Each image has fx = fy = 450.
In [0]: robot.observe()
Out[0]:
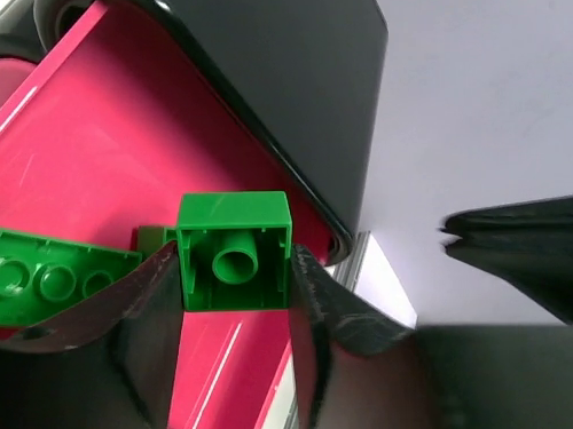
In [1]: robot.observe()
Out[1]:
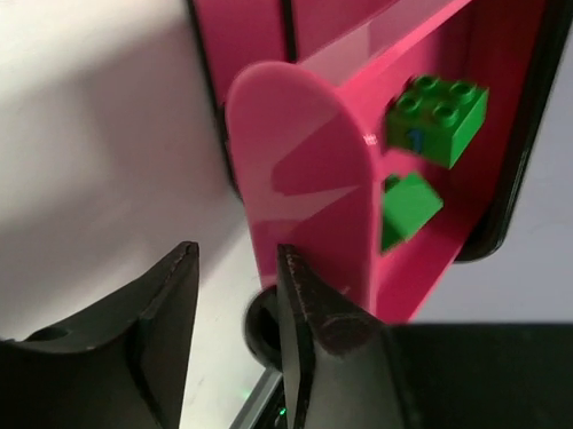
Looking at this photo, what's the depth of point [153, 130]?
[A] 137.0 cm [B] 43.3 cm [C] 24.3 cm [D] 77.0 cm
C
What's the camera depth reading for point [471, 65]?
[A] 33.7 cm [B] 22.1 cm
B
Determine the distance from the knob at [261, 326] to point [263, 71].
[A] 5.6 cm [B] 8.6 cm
B
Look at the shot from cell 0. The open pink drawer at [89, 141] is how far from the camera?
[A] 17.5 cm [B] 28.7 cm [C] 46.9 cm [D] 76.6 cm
A
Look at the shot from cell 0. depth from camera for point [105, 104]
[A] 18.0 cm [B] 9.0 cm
A
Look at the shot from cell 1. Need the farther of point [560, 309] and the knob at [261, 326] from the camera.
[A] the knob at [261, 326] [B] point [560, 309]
B
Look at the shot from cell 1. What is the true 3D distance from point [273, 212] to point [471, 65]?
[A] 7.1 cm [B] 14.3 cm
B
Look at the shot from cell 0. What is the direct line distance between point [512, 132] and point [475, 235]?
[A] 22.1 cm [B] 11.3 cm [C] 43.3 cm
C
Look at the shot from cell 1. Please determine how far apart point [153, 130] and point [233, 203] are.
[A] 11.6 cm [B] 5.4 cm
A
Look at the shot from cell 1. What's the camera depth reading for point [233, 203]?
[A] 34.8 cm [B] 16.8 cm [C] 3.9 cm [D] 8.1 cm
A
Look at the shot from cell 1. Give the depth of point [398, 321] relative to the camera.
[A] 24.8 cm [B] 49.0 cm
A
